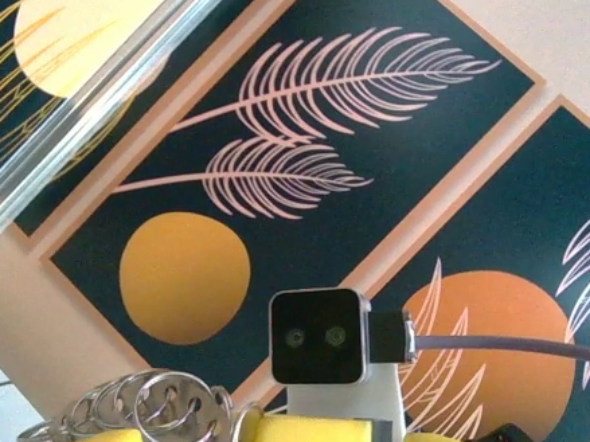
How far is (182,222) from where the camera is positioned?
2.325 ft

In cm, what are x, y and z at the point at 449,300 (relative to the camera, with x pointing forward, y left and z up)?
(67.3, -19.4, -10.0)

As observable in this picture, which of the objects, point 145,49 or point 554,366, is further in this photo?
point 145,49

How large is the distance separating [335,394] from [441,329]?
0.478 meters

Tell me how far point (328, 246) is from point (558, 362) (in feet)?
1.033

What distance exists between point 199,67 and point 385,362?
0.600m

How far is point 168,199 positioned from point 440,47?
0.407 metres

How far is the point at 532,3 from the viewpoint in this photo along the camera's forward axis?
717mm

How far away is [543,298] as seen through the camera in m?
0.666

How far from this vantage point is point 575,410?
0.646 meters

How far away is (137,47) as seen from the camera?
714mm

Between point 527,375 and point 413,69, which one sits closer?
point 527,375

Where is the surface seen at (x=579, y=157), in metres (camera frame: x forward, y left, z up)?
(0.687, -0.354, 0.077)

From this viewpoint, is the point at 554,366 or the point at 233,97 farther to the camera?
the point at 233,97

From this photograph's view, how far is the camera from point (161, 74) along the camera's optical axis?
29.06 inches

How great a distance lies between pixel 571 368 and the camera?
2.142 ft

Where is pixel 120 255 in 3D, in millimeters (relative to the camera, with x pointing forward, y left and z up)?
(707, 237, -47)

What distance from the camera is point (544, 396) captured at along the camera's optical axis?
0.650 m

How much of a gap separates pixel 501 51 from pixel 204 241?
45.4 centimetres

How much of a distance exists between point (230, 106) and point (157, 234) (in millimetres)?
198

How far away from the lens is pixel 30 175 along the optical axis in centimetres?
70.1
